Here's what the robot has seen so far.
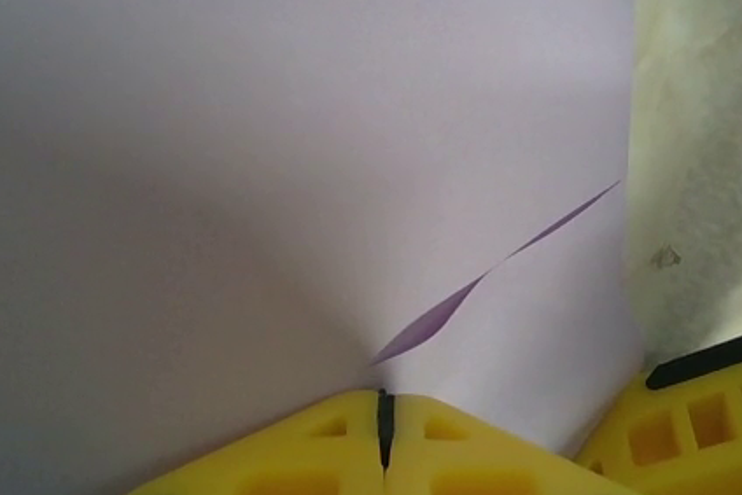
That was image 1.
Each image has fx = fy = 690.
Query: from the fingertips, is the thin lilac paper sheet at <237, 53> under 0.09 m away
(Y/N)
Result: Y
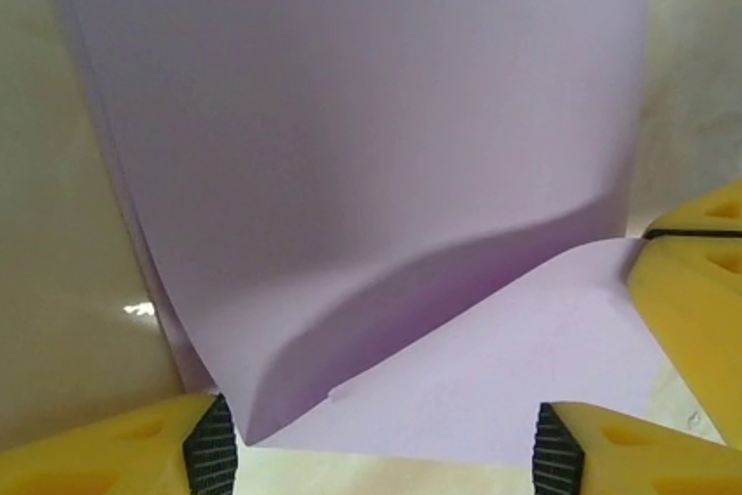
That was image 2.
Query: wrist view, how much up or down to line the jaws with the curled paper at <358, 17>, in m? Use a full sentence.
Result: Seen from the wrist camera, the curled paper at <358, 17> sits off the gripper axis vertically, at 0.051 m up.
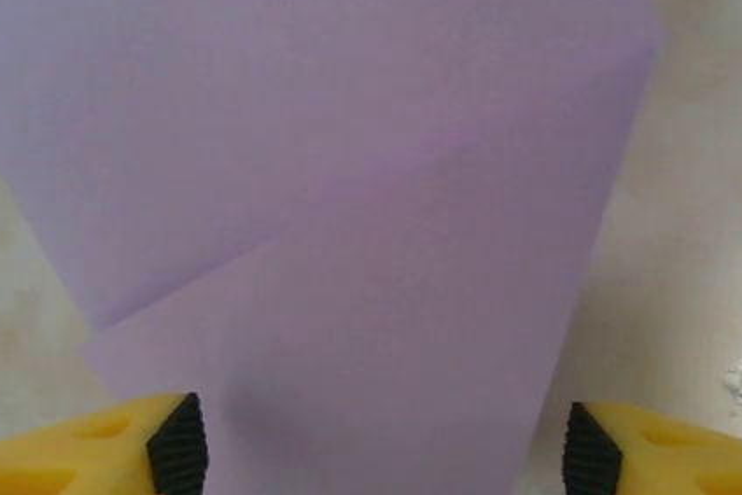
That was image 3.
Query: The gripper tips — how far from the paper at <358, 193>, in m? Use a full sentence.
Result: The separation between the fingertips and the paper at <358, 193> measures 0.037 m.
